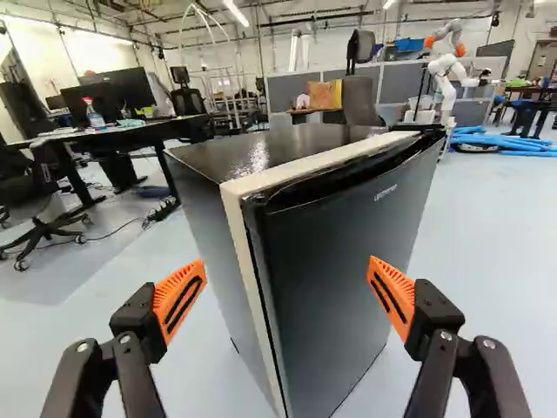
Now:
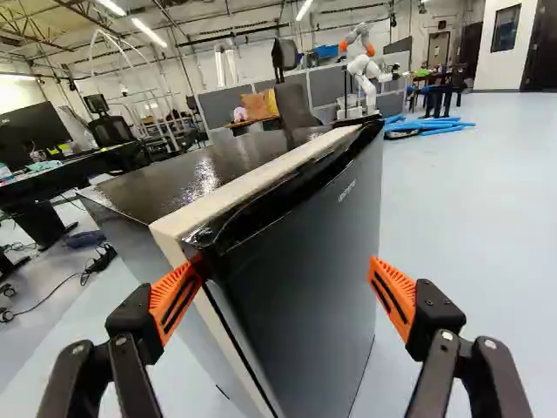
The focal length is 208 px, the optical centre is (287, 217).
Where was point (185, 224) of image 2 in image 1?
[246, 188]
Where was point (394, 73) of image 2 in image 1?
[482, 79]
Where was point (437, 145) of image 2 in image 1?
[515, 169]
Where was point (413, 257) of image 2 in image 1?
[450, 281]
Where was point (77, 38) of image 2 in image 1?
[171, 10]
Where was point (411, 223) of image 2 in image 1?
[458, 246]
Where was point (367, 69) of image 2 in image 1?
[451, 70]
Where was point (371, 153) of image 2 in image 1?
[421, 162]
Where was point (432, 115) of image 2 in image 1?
[518, 133]
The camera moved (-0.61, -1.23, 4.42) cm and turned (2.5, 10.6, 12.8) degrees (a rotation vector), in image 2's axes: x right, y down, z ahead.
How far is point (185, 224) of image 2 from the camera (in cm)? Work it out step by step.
In image 1: (246, 188)
Lens distortion: small
Corrected for the turn = (246, 188) rotated by (-2.5, -10.6, -12.8) degrees = (200, 210)
Disparity in x = 200 − 185 = 15 px
Pixels from centre = 200 − 287 = -87 px
Depth = (focal length × move right − pixels from centre × move ahead) / disparity = (208 × (-0.61) − (-87) × 4.42) / 15 = (-126.88 − (-384.54)) / 15 = 257.66 / 15 = 17.2 cm
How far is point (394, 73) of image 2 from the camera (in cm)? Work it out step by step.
In image 1: (482, 79)
Lens distortion: too large to triangulate
Estimated depth ≈ 259.8 cm
